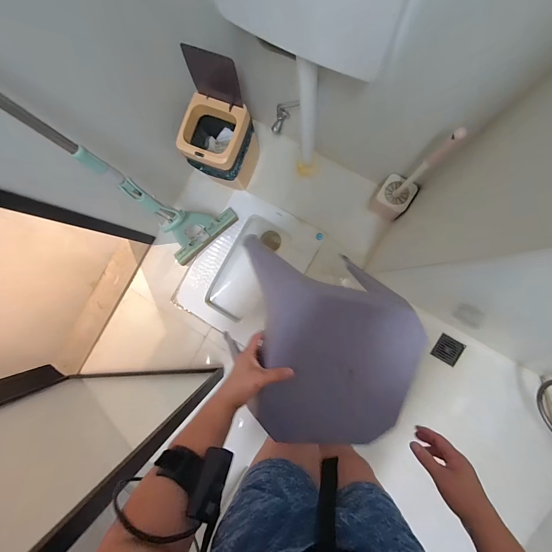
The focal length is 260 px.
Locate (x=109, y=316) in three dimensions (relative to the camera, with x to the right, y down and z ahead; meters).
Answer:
(-0.768, 0.186, 1.208)

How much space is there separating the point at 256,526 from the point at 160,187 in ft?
3.68

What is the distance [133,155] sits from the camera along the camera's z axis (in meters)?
0.98

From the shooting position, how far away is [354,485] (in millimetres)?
572

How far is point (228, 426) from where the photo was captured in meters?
0.40

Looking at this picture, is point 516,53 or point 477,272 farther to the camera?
point 477,272

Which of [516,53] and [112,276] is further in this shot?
[112,276]

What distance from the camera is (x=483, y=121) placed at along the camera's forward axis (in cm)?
61.9

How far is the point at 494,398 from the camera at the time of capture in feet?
3.32

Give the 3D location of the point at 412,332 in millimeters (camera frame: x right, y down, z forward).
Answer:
(257, 106, 494)

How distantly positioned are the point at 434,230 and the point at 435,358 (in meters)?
0.52

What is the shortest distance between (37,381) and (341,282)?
1.41m

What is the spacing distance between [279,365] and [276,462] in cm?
24.7

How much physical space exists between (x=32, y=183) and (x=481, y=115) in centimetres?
115.9

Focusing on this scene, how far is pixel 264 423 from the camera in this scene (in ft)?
1.51

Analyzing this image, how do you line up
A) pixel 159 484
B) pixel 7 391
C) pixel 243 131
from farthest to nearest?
pixel 7 391 > pixel 243 131 > pixel 159 484

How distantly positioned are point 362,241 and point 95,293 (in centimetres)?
122.9

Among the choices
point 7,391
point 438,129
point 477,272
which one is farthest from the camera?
point 7,391

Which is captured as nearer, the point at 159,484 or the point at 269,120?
the point at 159,484

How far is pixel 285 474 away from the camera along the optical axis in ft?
1.73

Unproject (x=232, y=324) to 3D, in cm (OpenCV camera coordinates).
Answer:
(-19.3, 21.4, 117.0)

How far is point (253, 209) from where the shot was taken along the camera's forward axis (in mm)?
1153

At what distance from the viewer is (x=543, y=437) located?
0.94 metres
